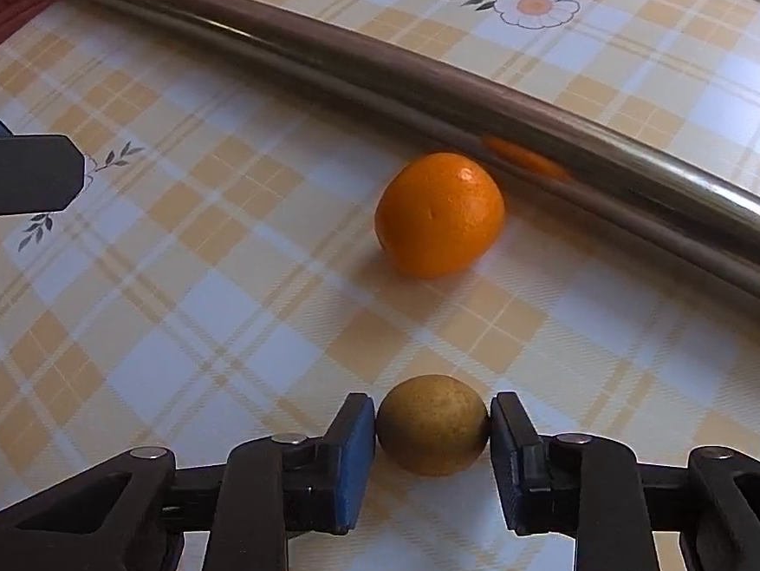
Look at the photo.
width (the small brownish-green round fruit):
24 millimetres.
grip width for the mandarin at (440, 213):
39 millimetres.
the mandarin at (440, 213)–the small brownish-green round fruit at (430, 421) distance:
69 millimetres.
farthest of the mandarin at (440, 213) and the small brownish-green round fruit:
The mandarin.
